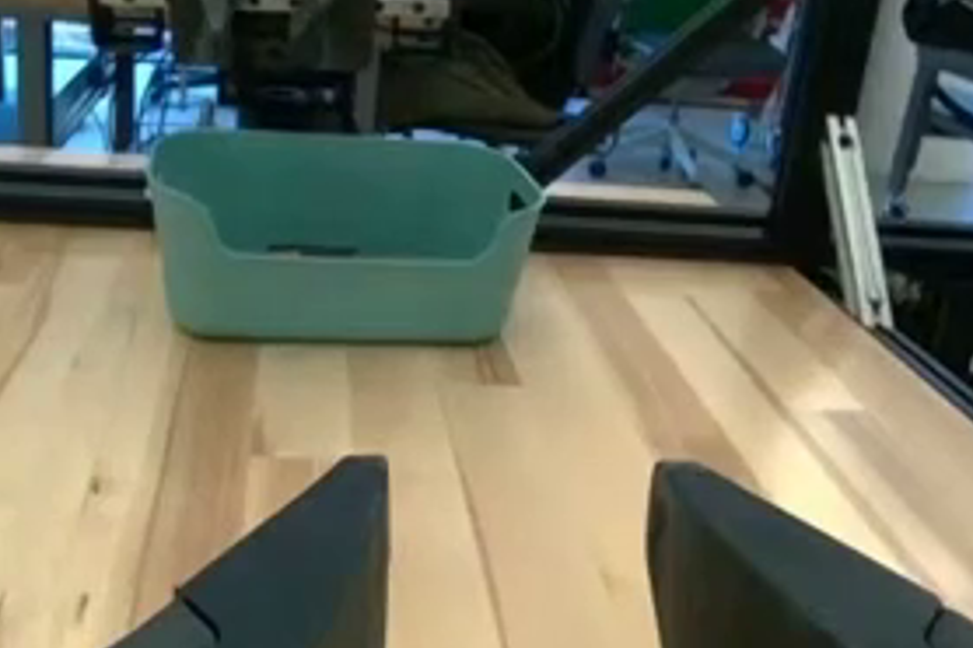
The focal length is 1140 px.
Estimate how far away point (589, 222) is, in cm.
79.7
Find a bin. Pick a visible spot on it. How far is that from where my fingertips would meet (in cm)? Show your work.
Where the fingertips would meet: at (532, 519), depth ~ 11.0 cm
Bin: at (320, 208), depth ~ 69.7 cm
Ahead = object depth - fingertip depth = 69.7 - 11.0 = 58.7 cm
Right of the fingertips ~ -7.6 cm
Down from the fingertips ~ -8.8 cm
Distance = sqrt(ahead**2 + right**2 + down**2) = sqrt(58.7**2 + (-7.6)**2 + (-8.8)**2) = 59.8 cm
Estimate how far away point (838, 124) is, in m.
0.78
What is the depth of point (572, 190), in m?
0.85
